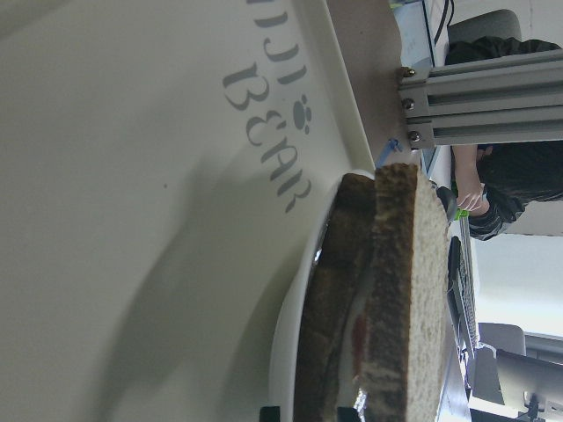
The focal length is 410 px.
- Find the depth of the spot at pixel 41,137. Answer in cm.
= 10.6
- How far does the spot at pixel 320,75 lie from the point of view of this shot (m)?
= 0.232
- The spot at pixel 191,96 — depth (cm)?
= 15.1
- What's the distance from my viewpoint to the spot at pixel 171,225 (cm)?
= 14.5
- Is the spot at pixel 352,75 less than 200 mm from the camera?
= No
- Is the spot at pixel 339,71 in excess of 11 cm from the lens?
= Yes
